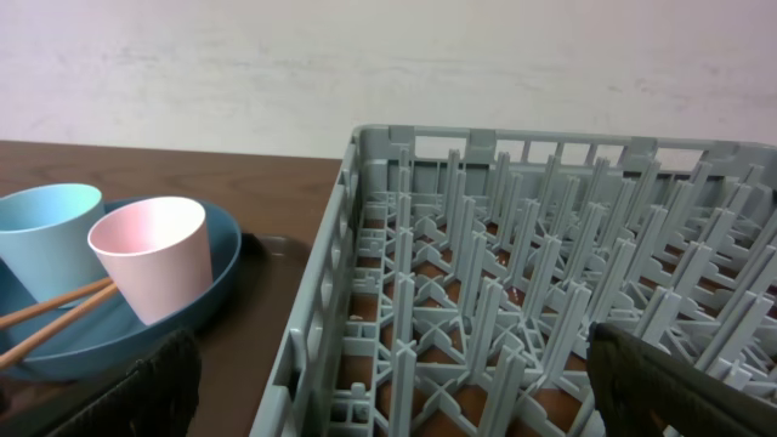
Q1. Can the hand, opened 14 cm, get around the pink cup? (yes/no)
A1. Yes

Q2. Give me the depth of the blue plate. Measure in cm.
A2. 30.7 cm

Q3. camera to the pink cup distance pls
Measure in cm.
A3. 26.7 cm

